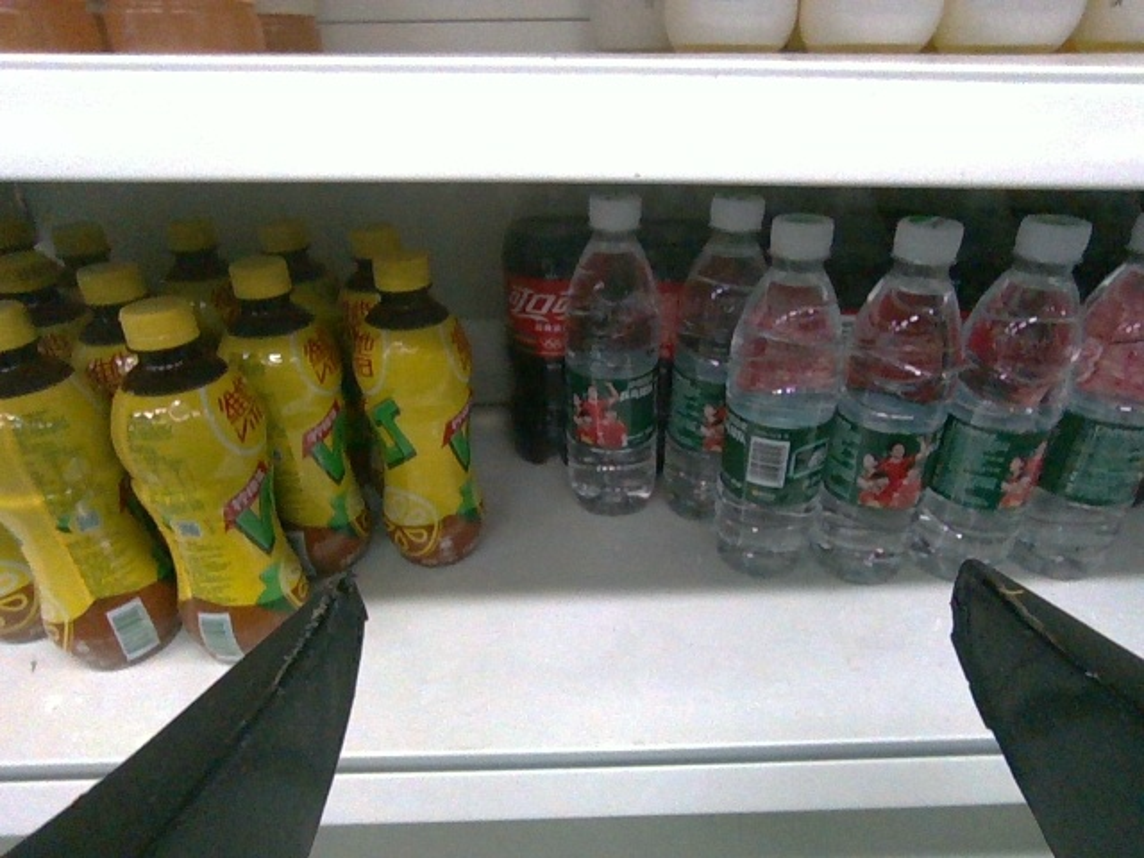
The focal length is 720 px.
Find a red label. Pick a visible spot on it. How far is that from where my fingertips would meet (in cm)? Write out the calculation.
Where the fingertips would meet: at (652, 610), depth ≈ 10.0 cm
Red label: at (538, 302), depth ≈ 49.4 cm
Ahead = object depth - fingertip depth = 49.4 - 10.0 = 39.4 cm
Right of the fingertips ≈ -4.4 cm
Down from the fingertips ≈ -12.2 cm
Straight-line distance = sqrt(ahead^2 + right^2 + down^2) = sqrt(39.4^2 + (-4.4)^2 + (-12.2)^2) = 41.5 cm
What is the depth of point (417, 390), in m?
0.395
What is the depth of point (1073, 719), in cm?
8.0
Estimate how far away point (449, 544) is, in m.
0.455
